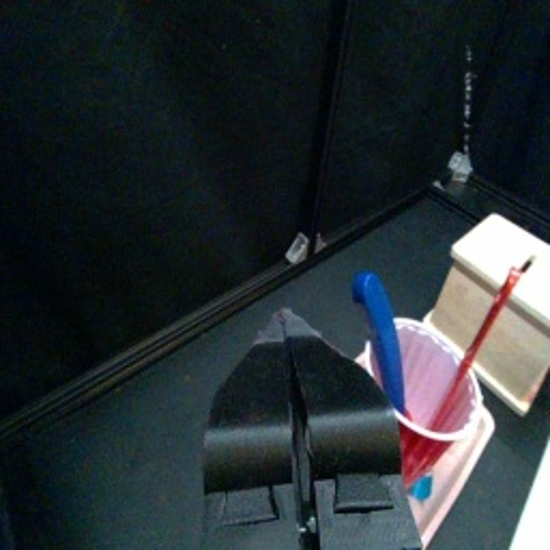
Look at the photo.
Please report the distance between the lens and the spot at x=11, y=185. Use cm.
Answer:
25.0 centimetres
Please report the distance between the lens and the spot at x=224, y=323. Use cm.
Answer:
43.6 centimetres
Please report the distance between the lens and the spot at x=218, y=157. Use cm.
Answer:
36.1 centimetres
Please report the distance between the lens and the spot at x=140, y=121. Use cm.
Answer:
29.3 centimetres
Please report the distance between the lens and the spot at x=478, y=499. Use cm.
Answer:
33.0 centimetres
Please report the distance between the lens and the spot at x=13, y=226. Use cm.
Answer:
26.2 centimetres
